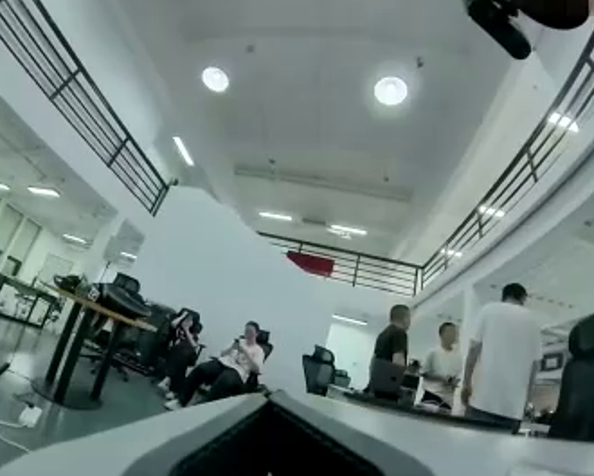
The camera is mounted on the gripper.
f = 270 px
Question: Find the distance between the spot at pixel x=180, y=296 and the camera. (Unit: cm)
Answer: 406.1 centimetres from the camera.

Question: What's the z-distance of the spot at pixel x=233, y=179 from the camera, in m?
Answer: It's roughly 8.337 metres from the lens.

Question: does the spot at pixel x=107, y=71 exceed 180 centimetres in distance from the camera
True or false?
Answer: true

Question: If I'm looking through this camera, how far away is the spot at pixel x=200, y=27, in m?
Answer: That's 4.345 metres.

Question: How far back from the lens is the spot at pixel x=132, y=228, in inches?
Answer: 179.1 inches.

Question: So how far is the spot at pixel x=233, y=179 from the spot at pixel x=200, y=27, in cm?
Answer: About 456.5 centimetres apart.

